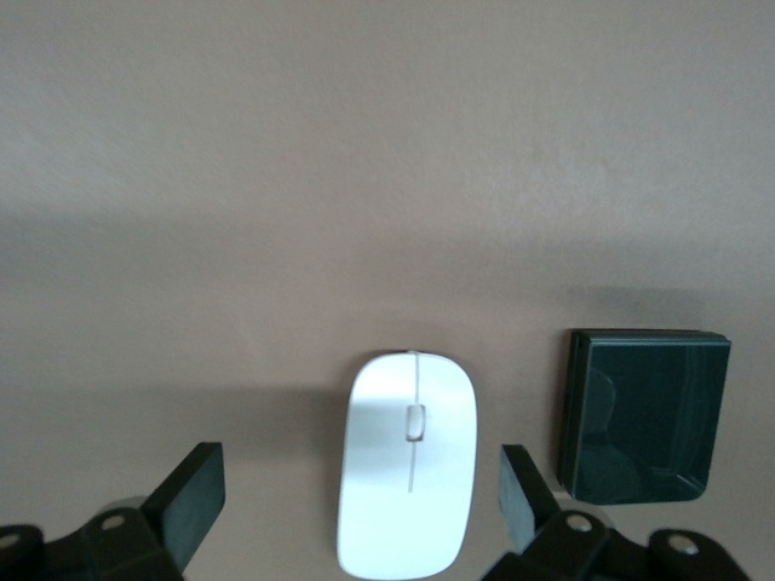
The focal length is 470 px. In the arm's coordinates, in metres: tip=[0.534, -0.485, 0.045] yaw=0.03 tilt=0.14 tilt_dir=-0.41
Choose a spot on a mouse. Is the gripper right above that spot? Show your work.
Mouse: at (408, 478)
Where the gripper would land: (357, 441)
Error right in the image ≈ 0.021 m
Error up in the image ≈ -0.017 m
Image right, in the arm's axes = (cos(yaw), sin(yaw)) = (cos(0.03), sin(0.03)) = (1.000, 0.030)
Image up, in the arm's axes = (-sin(yaw), cos(yaw)) = (-0.030, 1.000)
Move = error right × image right + error up × image up = 0.021 × (1.000, 0.030) + (-0.017) × (-0.030, 1.000) = (0.022, -0.016) m
New position = tip + move = (0.534, -0.485) + (0.022, -0.016) = (0.556, -0.501) m
Distance to move = √(0.022² + (-0.016)²) = 0.027 m
Lined up (within 0.02 m)? 0.027 ≥ 0.02, so no
